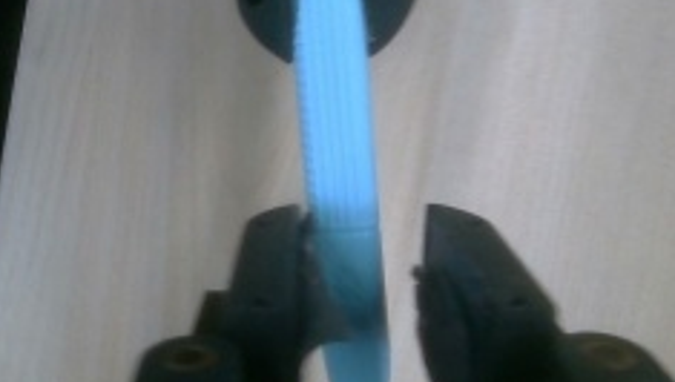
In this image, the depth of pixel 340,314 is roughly 3.7 inches.
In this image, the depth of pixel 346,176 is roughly 3.6 inches.
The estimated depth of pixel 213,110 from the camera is 6.2 inches.
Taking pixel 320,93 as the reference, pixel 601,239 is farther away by 3.2 inches.
